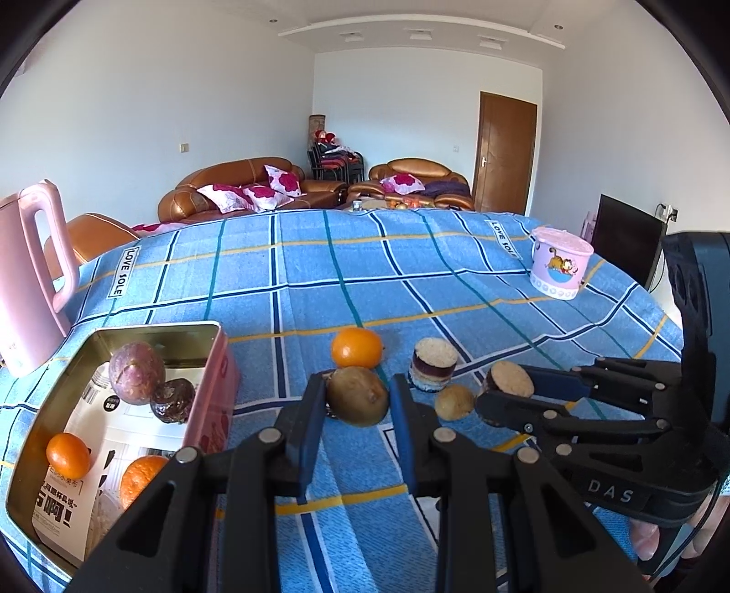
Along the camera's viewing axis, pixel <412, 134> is 343.5 centimetres out.
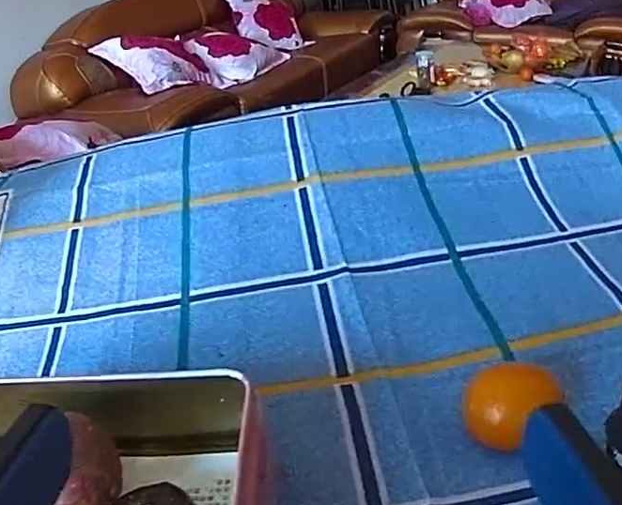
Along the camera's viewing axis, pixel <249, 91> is 229.5 centimetres out.
